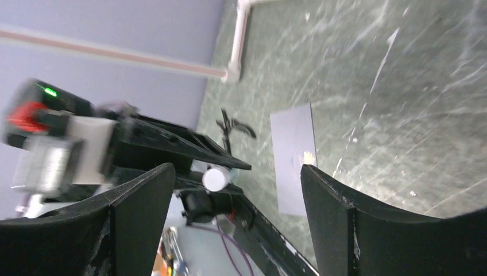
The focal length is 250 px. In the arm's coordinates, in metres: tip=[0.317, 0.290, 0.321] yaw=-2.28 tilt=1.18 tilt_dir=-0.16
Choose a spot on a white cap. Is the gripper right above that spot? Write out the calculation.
White cap: at (217, 175)
Going straight down, the gripper lands at: (422, 155)
Error right in the picture ≈ -0.066 m
Error up in the picture ≈ -0.012 m
Picture right, in the arm's axes = (cos(yaw), sin(yaw)) = (cos(-2.28), sin(-2.28)) = (-0.651, -0.759)
Picture up, in the arm's axes = (-sin(yaw), cos(yaw)) = (0.759, -0.651)
Move = error right × picture right + error up × picture up = -0.066 × (-0.651, -0.759) + (-0.012) × (0.759, -0.651) = (0.034, 0.058) m
Goal = tip + move = (0.317, 0.290) + (0.034, 0.058) = (0.351, 0.348) m
Length of the move = √(0.034² + 0.058²) = 0.067 m
Lined up (within 0.02 m)? 0.067 ≥ 0.02, so no
